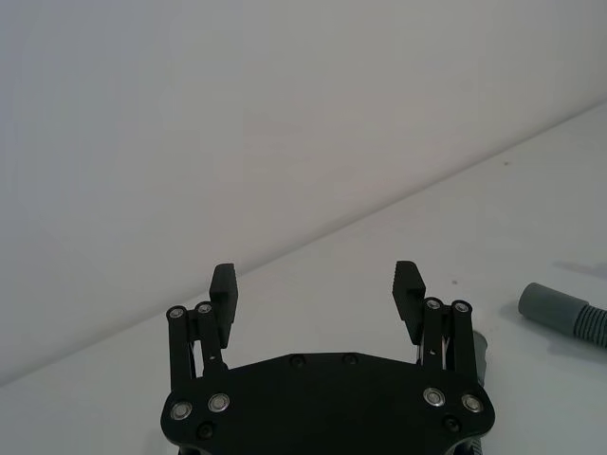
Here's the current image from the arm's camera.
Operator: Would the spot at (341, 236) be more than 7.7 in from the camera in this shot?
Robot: yes
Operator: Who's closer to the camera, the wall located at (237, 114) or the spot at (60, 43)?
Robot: the spot at (60, 43)
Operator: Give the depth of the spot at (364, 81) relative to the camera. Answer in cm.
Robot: 41.6 cm
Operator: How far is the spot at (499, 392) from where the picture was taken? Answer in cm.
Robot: 22.8 cm
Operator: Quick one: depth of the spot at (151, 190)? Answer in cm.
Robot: 33.5 cm
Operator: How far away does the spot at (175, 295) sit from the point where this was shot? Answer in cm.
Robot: 39.0 cm
